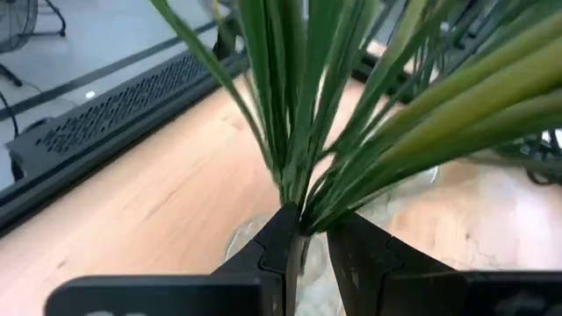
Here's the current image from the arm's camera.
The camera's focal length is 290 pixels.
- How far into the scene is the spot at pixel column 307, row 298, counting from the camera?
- Somewhere near 8.6 in.
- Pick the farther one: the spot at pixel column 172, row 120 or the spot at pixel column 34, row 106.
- The more distant is the spot at pixel column 34, row 106.
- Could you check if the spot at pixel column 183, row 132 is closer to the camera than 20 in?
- Yes.
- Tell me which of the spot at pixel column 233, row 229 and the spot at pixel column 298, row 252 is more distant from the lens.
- Probably the spot at pixel column 233, row 229.
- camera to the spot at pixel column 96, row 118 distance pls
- 10.4 in or so.
